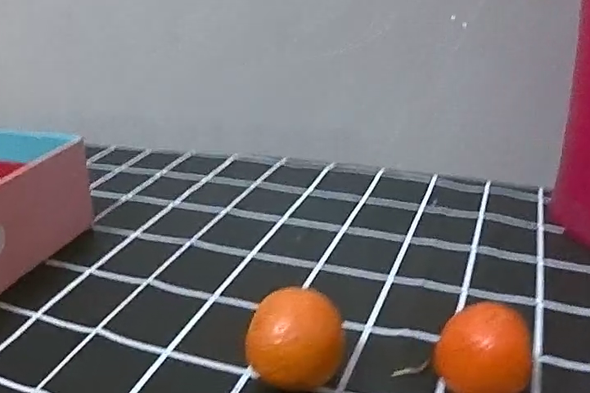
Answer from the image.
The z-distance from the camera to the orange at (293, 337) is 21.9 centimeters.
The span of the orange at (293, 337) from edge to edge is 3.7 centimeters.
